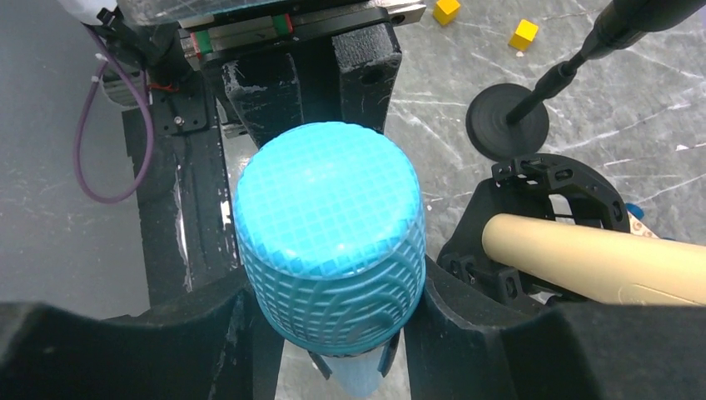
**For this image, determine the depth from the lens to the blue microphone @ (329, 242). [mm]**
70 millimetres

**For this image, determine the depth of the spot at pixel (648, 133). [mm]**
494 millimetres

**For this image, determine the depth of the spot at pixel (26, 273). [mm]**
460 millimetres

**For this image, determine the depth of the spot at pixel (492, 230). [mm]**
222 millimetres

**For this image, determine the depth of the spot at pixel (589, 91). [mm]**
503 millimetres

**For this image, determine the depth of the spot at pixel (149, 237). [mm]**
467 millimetres

